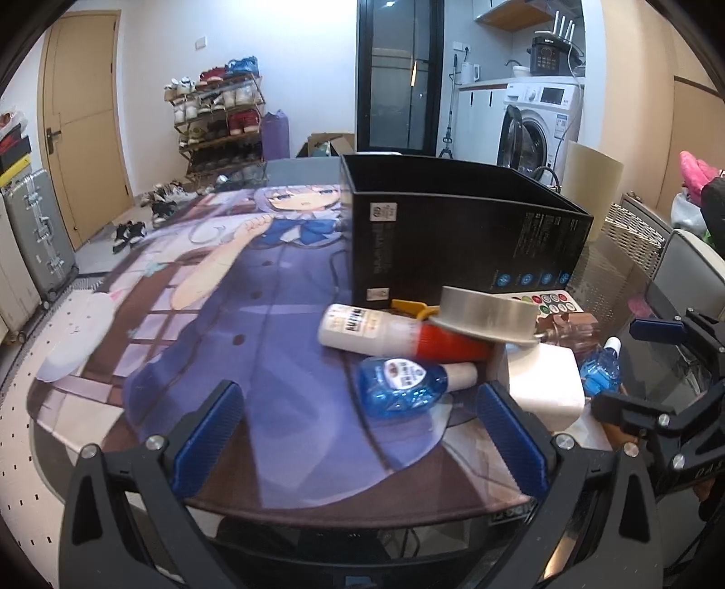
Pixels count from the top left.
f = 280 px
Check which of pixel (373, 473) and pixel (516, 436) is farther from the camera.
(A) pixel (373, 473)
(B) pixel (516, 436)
(A)

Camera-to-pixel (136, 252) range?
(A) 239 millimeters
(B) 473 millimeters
(A)

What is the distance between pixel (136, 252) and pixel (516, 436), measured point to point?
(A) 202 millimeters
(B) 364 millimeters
(B)

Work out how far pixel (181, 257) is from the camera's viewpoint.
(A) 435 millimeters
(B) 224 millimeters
(B)

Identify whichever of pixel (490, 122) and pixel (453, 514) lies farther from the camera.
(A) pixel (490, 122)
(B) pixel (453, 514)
(A)

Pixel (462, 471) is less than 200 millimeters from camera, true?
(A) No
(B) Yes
(B)

